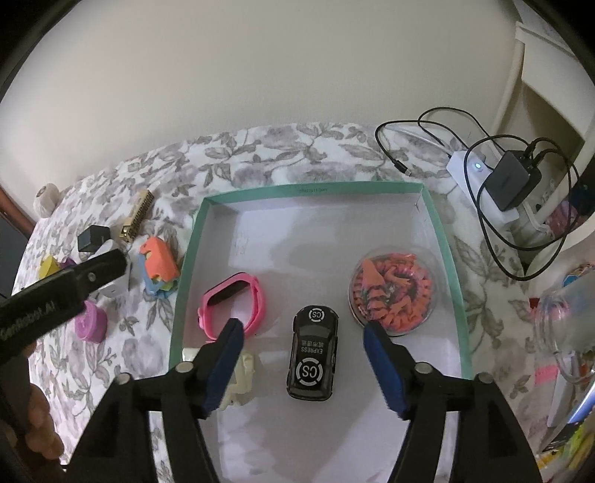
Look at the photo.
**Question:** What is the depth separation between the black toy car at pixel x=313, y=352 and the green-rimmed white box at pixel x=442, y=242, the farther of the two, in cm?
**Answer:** Approximately 3.2 centimeters

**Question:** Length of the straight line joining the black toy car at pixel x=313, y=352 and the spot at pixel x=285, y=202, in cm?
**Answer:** Approximately 14.9 centimeters

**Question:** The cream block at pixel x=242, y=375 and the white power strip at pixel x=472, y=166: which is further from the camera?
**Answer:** The white power strip

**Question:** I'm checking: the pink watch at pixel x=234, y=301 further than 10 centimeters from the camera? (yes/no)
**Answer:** Yes

